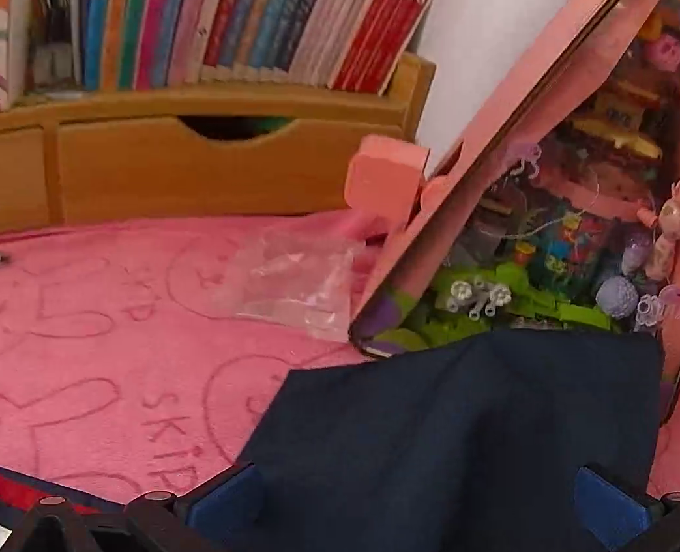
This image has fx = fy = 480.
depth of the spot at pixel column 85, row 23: 259 mm
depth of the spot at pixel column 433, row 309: 226 mm
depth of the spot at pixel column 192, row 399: 202 mm
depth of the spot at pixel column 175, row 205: 309 mm
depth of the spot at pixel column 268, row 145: 308 mm
